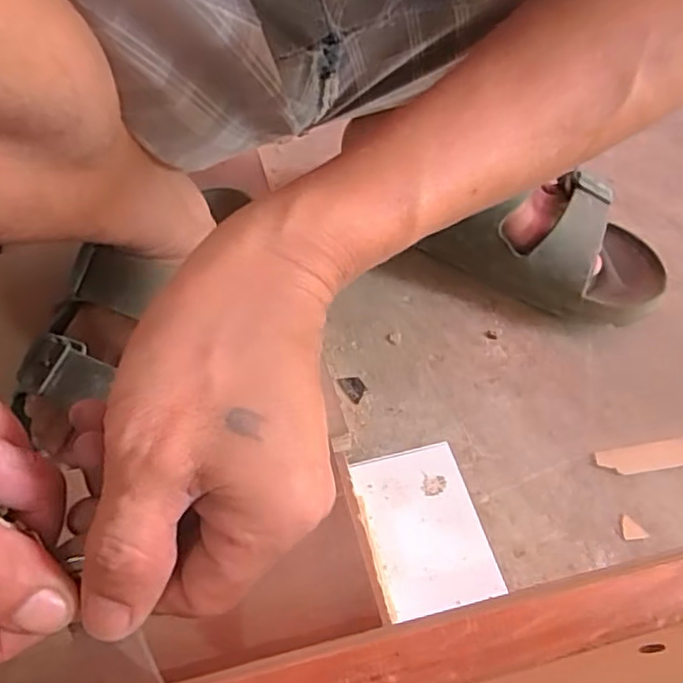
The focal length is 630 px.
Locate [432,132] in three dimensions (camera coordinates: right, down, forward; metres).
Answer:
(0.030, -0.065, 0.208)

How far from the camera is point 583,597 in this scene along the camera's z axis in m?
0.211

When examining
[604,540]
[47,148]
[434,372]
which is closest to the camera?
[47,148]

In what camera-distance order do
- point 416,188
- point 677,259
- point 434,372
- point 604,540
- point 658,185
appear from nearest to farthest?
point 416,188
point 604,540
point 434,372
point 677,259
point 658,185

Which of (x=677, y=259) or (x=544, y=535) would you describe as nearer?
(x=544, y=535)

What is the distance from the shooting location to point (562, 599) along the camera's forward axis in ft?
0.692

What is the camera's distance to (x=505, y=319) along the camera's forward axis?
503 mm

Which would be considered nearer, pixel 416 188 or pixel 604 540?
pixel 416 188

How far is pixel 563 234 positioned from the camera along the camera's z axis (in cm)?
48.2

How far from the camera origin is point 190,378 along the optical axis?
0.572 ft

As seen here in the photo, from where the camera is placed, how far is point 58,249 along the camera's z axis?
541mm

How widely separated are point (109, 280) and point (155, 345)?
23.1 cm

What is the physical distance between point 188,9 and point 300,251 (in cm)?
11.3

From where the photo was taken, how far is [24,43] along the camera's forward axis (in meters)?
0.182

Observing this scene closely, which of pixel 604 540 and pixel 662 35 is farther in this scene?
pixel 604 540

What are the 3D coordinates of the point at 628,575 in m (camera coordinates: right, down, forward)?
(0.103, 0.084, 0.215)

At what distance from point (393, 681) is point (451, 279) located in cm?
37.2

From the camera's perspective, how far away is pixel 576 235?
0.482 meters

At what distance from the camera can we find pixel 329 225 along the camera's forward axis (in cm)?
19.6

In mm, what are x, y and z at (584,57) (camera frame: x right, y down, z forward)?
(80, -91, 214)

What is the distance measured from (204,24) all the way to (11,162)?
0.090m

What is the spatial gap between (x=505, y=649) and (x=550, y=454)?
232 millimetres

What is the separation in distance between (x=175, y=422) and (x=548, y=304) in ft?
1.276
